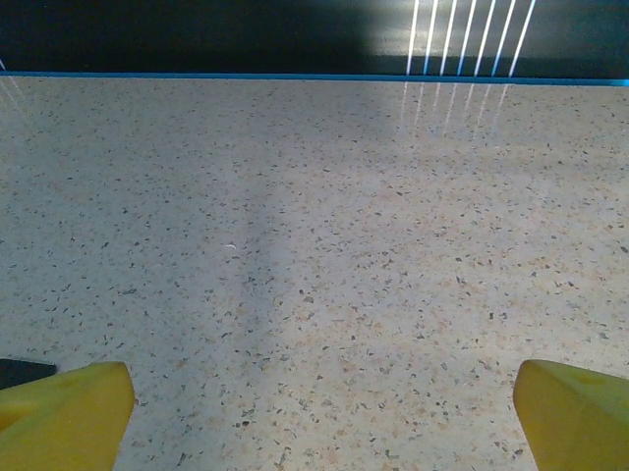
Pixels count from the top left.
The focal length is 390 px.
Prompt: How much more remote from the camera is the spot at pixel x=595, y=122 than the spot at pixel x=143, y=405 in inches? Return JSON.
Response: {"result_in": 6.3}

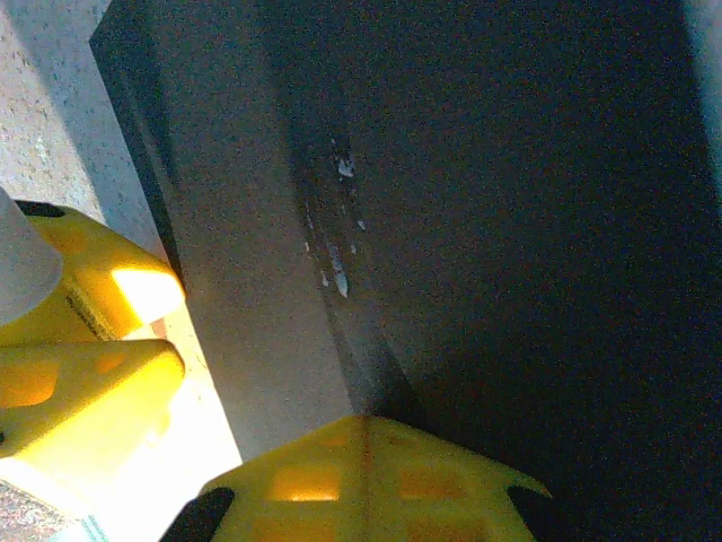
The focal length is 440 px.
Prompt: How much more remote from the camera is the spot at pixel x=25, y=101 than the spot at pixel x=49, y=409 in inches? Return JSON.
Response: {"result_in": 3.2}

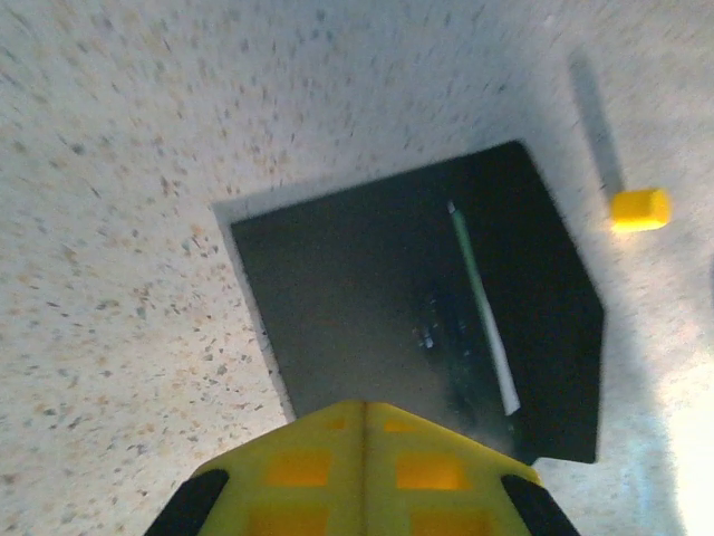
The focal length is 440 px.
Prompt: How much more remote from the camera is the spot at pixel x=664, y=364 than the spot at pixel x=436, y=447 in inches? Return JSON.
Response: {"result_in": 9.6}

